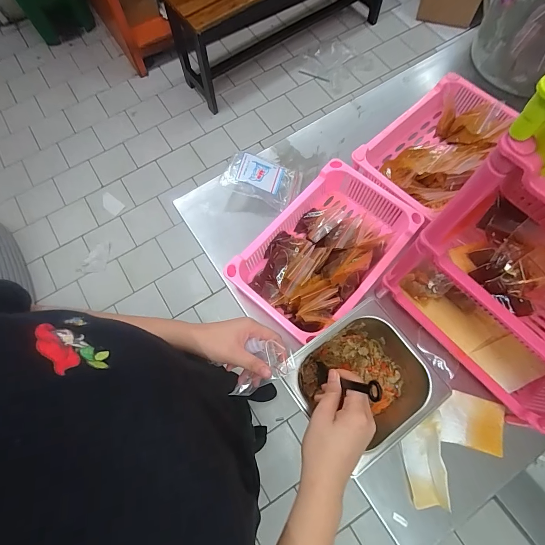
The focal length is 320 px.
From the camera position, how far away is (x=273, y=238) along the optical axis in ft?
1.905

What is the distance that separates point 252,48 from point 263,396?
1.968 m

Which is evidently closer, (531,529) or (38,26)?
(531,529)

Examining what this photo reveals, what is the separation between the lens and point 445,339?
488 millimetres

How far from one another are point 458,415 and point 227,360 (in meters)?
0.361

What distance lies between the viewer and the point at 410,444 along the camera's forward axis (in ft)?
1.567

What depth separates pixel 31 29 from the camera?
1958mm

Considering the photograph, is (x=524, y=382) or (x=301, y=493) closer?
(x=301, y=493)

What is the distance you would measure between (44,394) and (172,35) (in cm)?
212.4

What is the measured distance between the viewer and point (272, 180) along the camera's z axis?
2.054 feet

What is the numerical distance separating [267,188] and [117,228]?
48.94 inches

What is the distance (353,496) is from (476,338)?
3.220ft

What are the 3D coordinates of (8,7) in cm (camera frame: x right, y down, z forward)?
(-150.3, -150.3, 183.8)

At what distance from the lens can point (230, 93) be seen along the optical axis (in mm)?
1858

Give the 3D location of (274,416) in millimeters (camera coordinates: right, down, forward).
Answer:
(8, 580, 1281)

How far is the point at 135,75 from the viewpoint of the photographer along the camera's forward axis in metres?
1.891

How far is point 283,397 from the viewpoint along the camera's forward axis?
1289 millimetres

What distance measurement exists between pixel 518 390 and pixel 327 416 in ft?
1.151

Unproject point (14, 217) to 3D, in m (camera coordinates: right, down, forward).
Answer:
(-1.339, -0.283, 1.647)

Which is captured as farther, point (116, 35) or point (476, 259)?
point (116, 35)

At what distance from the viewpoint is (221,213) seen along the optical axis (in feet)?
2.119

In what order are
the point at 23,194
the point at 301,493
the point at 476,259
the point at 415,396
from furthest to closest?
the point at 23,194 > the point at 415,396 > the point at 476,259 > the point at 301,493

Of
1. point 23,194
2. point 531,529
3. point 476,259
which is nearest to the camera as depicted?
point 476,259
